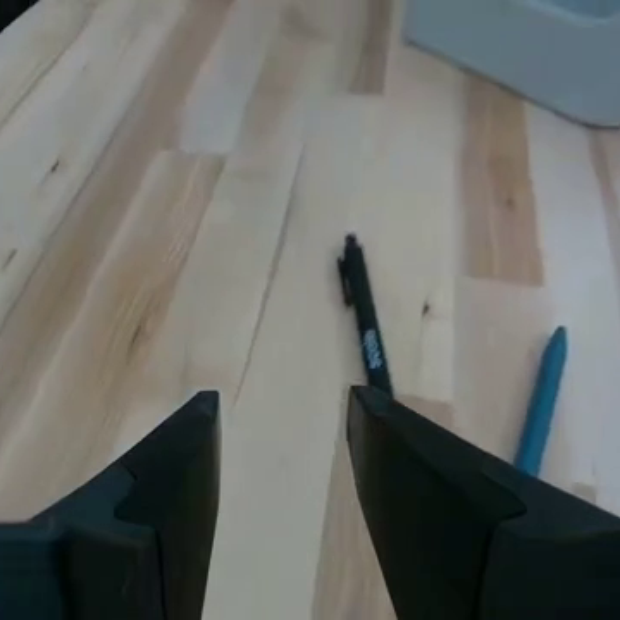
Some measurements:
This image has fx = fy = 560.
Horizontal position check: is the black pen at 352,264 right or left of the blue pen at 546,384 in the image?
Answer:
Left
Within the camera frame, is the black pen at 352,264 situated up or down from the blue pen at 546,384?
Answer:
Up
